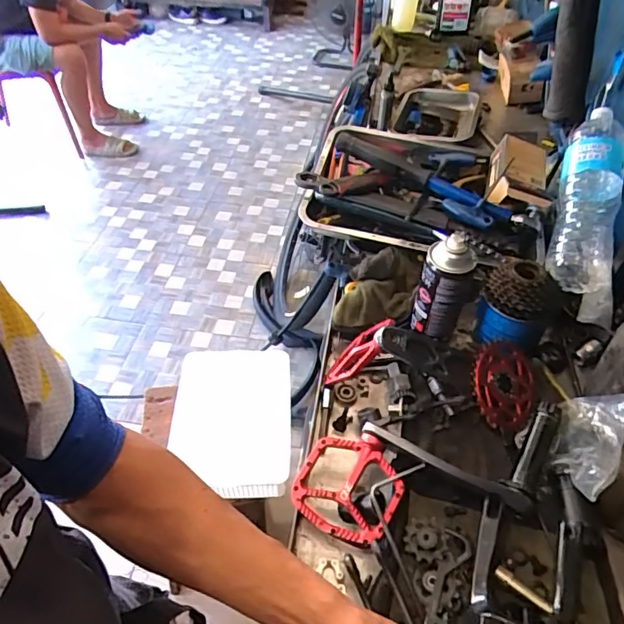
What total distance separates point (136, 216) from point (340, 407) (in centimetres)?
197.5

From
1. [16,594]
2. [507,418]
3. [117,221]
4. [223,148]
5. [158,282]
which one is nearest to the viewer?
[16,594]

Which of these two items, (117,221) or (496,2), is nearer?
(496,2)

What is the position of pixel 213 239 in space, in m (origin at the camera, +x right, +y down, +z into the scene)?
(-0.444, -0.327, 2.279)

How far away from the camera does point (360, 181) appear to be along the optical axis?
2.720 feet

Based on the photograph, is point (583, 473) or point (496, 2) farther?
point (496, 2)

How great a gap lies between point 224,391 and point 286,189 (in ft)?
4.998

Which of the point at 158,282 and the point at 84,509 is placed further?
the point at 158,282

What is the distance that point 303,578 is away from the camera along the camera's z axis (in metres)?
0.409

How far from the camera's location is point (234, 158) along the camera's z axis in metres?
2.694

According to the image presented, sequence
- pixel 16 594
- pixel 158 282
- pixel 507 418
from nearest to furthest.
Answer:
1. pixel 16 594
2. pixel 507 418
3. pixel 158 282

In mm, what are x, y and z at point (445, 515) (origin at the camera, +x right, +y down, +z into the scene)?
(152, 231, 577)

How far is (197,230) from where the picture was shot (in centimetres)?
232.7

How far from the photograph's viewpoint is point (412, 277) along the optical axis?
2.575 ft

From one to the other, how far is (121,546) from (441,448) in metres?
0.384

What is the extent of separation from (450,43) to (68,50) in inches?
68.17

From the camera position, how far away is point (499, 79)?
1.398 m

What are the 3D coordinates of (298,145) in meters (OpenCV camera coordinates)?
(-0.073, -0.934, 2.795)

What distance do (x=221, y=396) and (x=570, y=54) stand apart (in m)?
0.983

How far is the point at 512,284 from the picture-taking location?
66.8cm

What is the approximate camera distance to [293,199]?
2471 millimetres

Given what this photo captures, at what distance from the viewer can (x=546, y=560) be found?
0.539 m

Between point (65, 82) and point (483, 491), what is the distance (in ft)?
8.647
